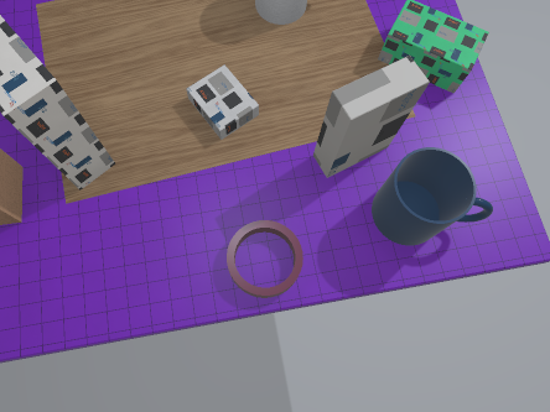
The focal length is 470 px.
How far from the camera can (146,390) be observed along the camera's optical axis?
1112 mm

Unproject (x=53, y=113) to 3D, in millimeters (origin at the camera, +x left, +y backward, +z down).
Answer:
(228, -472, -96)

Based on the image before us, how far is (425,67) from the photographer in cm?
67.3

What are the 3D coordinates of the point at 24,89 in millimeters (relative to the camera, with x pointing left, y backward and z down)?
(239, -435, -111)

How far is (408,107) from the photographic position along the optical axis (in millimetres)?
544

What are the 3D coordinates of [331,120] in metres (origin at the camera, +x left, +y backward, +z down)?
(-0.064, -0.535, -0.098)

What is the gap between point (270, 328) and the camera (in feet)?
3.838

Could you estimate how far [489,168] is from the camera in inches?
25.99

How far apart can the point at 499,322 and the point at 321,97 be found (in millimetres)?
844

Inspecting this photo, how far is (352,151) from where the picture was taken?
59.1 centimetres

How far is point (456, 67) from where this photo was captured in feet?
2.119

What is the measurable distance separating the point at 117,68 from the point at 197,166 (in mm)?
201

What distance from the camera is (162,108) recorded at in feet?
2.187

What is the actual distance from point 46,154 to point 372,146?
39.7cm

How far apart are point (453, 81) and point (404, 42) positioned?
91mm

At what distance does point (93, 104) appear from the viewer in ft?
2.177
